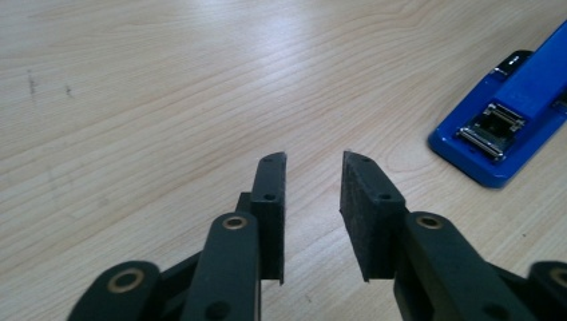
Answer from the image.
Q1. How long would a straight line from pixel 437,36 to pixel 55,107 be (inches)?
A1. Around 12.1 inches

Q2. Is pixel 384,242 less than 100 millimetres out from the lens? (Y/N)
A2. Y

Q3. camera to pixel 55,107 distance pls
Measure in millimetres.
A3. Around 192 millimetres

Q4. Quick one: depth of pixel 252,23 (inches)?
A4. Around 10.2 inches

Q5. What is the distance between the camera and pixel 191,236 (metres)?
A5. Around 0.144 metres

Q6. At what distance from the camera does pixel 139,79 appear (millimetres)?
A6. Around 211 millimetres

